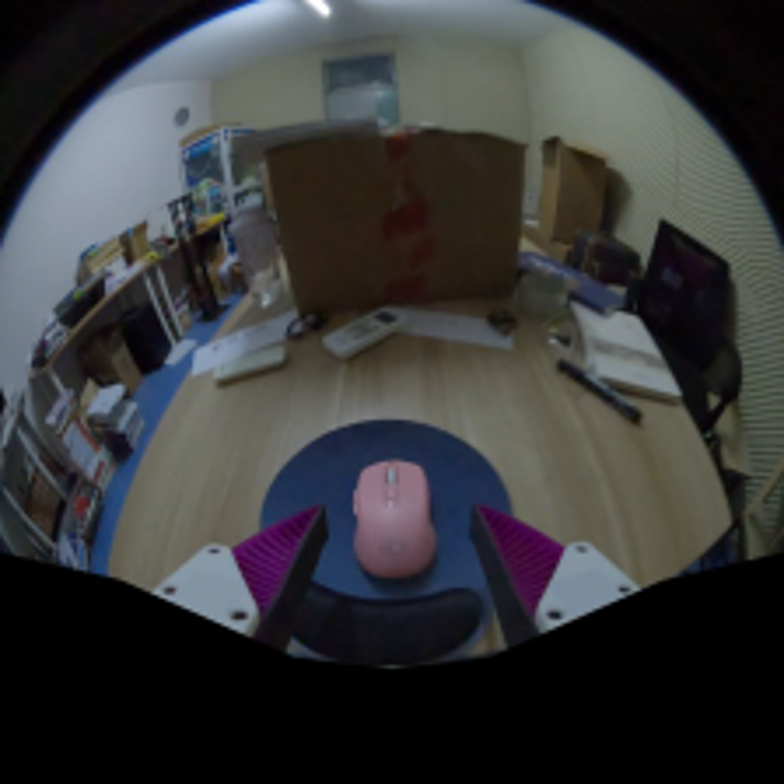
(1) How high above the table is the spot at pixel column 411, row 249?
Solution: It's 10.6 centimetres up.
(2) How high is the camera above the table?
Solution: It's 25.5 centimetres up.
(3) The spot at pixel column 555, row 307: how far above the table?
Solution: It's 2.5 centimetres up.
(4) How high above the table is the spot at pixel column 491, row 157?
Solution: It's 27.1 centimetres up.
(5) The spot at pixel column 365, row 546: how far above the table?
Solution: Its height is 3.6 centimetres.
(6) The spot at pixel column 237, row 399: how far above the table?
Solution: It's 0.0 centimetres up.
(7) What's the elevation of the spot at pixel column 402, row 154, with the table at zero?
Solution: It's 27.0 centimetres up.
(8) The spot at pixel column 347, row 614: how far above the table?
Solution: It's 2.2 centimetres up.
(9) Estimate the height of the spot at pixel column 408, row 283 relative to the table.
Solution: It's 4.5 centimetres up.
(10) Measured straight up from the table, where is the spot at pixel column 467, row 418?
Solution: It's 0.0 centimetres up.
